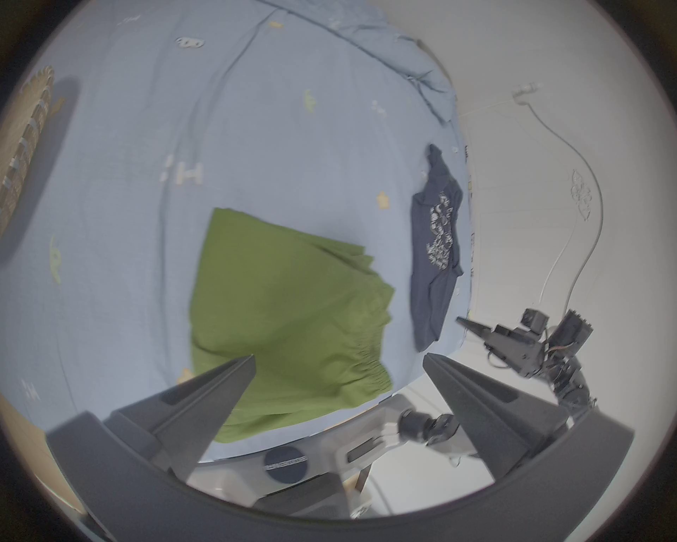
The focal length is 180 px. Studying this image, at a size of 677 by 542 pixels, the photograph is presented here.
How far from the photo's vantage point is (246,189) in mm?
198

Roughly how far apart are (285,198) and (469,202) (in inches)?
34.69

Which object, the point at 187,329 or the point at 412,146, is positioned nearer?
the point at 187,329

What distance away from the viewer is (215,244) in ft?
0.56

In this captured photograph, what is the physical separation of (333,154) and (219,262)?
239mm

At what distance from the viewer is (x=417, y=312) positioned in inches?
16.90

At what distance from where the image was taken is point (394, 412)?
0.38 metres

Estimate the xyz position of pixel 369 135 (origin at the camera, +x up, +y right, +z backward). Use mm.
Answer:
(276, 62, -319)

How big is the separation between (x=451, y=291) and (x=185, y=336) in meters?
0.71

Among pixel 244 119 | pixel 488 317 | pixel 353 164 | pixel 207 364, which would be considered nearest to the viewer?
pixel 207 364

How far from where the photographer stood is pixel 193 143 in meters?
0.15

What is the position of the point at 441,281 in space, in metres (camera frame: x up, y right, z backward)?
(-0.032, 0.311, -0.509)

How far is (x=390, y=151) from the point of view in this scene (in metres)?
0.36

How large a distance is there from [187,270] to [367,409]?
451 millimetres

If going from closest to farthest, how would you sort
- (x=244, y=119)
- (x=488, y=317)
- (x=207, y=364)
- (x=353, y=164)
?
(x=207, y=364), (x=244, y=119), (x=353, y=164), (x=488, y=317)

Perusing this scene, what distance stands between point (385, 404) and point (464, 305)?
0.55 m

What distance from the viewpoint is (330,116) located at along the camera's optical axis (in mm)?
262

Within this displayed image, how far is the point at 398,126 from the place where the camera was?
385 millimetres

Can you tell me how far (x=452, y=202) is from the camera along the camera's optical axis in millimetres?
537

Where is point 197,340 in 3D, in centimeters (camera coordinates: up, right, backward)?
(-7.3, -14.7, -15.3)

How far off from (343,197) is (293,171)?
0.09 meters

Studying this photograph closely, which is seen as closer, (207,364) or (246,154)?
(207,364)
